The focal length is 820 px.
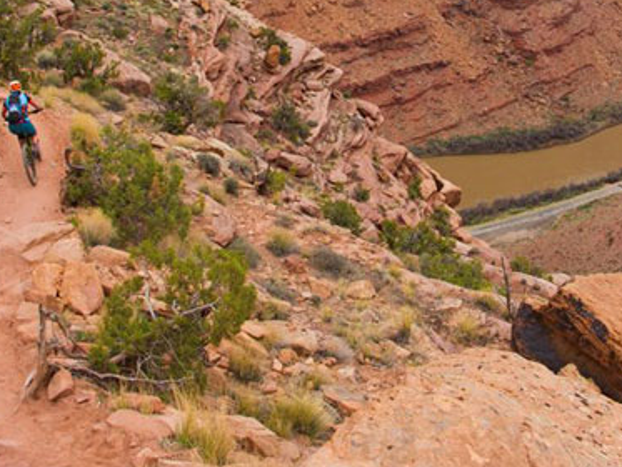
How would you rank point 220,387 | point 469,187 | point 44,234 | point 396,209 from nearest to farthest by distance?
point 220,387
point 44,234
point 396,209
point 469,187

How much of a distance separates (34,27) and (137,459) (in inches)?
510

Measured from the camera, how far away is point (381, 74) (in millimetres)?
44930

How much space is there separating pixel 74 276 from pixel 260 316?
236 centimetres

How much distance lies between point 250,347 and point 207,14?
17.4 meters

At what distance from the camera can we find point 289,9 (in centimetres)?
4570

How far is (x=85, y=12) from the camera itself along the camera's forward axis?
2136 centimetres

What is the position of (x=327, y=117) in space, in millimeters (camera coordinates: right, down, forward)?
(474, -3262, 22914)

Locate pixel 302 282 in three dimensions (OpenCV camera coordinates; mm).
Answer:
(-115, 704, 11727)

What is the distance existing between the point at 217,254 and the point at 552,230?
78.8ft

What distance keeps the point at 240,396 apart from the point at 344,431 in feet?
6.82

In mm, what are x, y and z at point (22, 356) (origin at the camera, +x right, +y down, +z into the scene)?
(-2515, 1070, 7311)

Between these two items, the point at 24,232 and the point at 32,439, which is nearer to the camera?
the point at 32,439

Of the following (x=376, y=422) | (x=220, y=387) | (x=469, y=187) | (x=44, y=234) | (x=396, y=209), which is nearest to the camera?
(x=376, y=422)

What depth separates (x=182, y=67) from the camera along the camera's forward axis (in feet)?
66.8

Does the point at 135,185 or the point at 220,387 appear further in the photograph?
the point at 135,185

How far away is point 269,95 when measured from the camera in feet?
73.7

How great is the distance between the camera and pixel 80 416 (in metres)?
6.54

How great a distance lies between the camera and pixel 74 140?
41.5 feet

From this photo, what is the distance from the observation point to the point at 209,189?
13.8 m

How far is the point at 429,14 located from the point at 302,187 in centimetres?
3287

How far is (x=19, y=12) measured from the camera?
60.8ft

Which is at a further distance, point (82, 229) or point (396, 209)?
point (396, 209)
